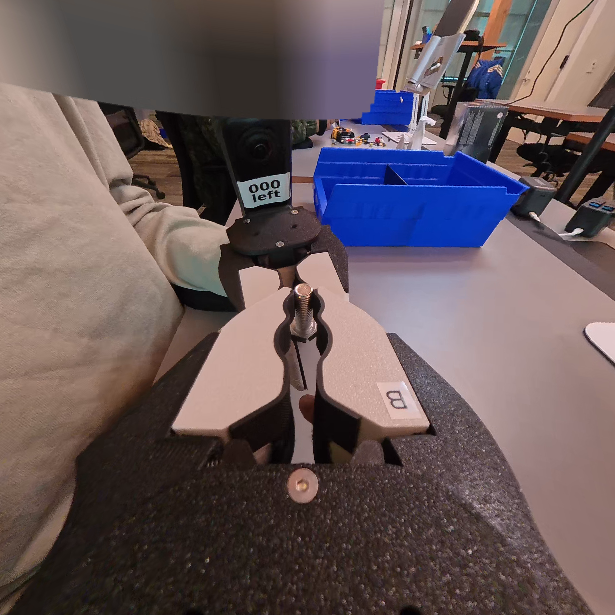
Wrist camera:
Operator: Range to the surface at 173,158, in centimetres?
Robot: The camera is 325.1 cm from the surface at 173,158.
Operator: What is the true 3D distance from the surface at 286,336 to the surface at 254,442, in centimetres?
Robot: About 4.2 cm, straight-line.
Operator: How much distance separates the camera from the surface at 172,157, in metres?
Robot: It's roughly 3.286 m from the lens.
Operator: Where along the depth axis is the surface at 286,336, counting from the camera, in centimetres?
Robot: 10.4 cm from the camera.
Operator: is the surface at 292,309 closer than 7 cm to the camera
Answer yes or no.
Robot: No
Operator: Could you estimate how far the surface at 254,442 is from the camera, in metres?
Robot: Depth: 0.070 m.
